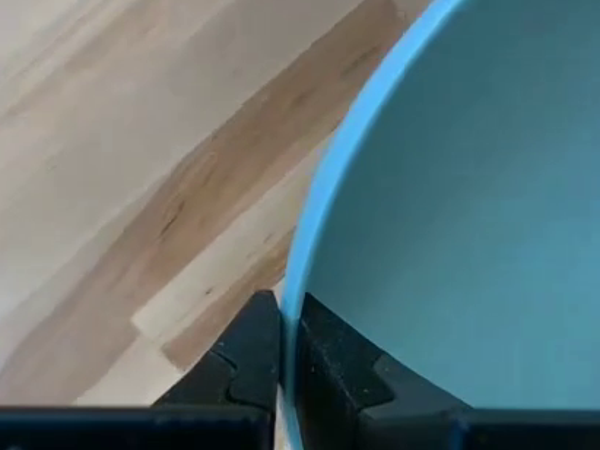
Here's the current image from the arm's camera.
camera-to-spot at pixel (389, 301) distance - 12.3 cm
the spot at pixel (339, 60) camera distance - 27.4 cm
3D dist the spot at pixel (37, 50) to the spot at pixel (549, 203) - 21.6 cm
the spot at pixel (121, 145) depth value - 22.7 cm
range the spot at pixel (516, 227) to the spot at pixel (339, 60) - 17.0 cm
the spot at pixel (37, 50) depth (from camera) - 20.7 cm
deeper object, the spot at pixel (549, 203) vs the spot at pixel (56, 360) - The spot at pixel (56, 360)
real distance the spot at pixel (121, 145) to the spot at pixel (56, 360) - 11.3 cm
